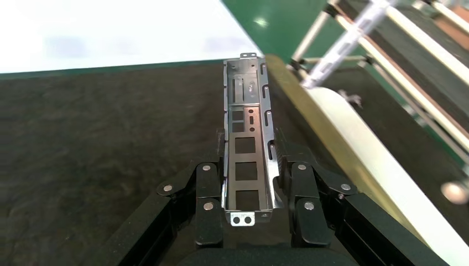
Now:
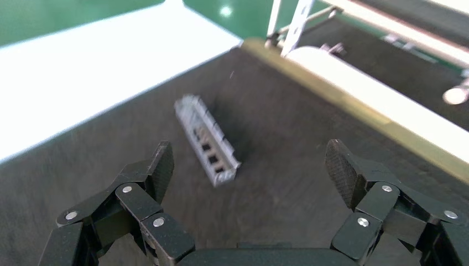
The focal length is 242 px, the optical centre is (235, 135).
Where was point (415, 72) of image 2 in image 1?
[421, 152]
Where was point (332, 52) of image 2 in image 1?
[348, 101]
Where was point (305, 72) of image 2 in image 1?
[321, 119]
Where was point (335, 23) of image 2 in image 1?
[362, 74]
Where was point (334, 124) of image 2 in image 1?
hidden
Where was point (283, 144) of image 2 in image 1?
hidden
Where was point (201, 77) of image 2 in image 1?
[195, 78]
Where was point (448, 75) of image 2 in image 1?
[450, 165]
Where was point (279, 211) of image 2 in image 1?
out of view
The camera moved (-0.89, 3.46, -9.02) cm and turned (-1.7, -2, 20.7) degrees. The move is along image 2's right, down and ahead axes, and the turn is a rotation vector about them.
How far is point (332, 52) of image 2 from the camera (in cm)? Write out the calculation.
Same point in image 1: (348, 101)
Lens distortion: small
Without the rotation = (348, 101) rotated by (1.7, 2, -20.7) degrees = (338, 53)
Disparity in x = 338 - 332 = 6 px, too small to triangulate
Depth by eye ≈ 118.1 cm
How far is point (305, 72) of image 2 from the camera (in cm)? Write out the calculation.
Same point in image 1: (321, 119)
Lens distortion: small
Without the rotation = (321, 119) rotated by (1.7, 2, -20.7) degrees = (318, 80)
Disparity in x = 318 - 305 = 13 px
Pixels from centre = 318 - 235 = 83 px
Depth = (focal length · move right - pixels from centre · move ahead) / disparity = (242 · (-0.89) - 83 · (-9.02)) / 13 = (-215.38 - (-748.66)) / 13 = 533.28 / 13 = 41.0 cm
